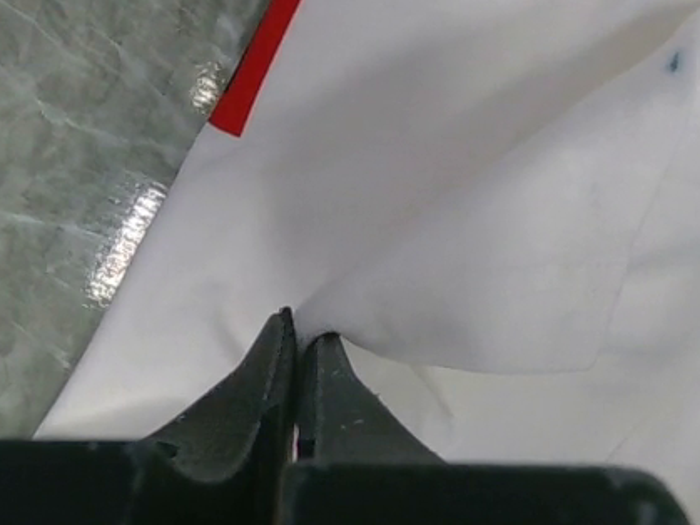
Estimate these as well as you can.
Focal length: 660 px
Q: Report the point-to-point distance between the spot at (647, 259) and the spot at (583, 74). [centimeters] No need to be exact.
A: ~6 cm
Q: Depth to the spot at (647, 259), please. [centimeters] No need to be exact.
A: ~22 cm
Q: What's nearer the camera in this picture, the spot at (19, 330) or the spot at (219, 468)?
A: the spot at (219, 468)
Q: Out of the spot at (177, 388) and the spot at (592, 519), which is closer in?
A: the spot at (592, 519)
